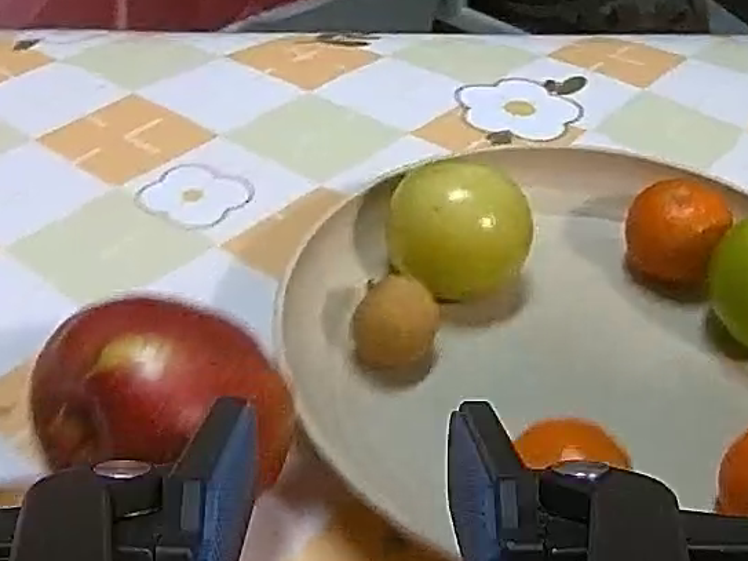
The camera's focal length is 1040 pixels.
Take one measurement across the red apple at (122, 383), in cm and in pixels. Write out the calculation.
Real size ≈ 6.7 cm
Edge pixels: (30, 375), (289, 398)
Size in the image = √((289 − 30)² + (398 − 375)²) = 260 px
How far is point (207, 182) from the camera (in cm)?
40.6
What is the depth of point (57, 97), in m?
0.459
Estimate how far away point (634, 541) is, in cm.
9.0
